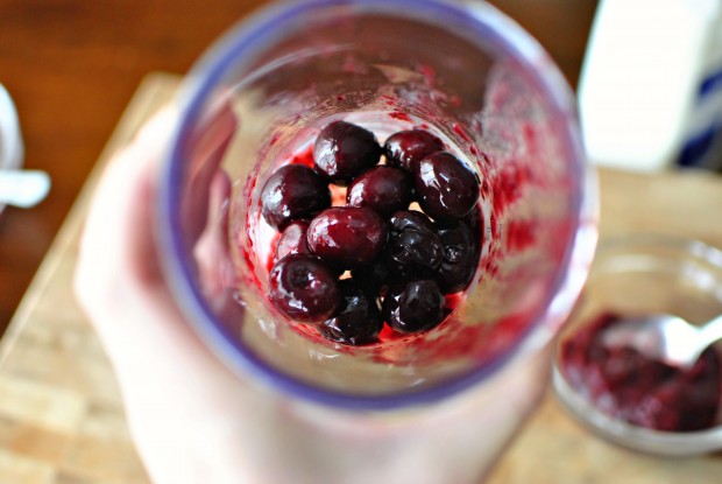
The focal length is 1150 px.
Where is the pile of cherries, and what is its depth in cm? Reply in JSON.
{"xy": [373, 233], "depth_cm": 29.1}
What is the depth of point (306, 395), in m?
0.243
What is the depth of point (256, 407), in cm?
29.4
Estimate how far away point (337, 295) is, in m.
0.285
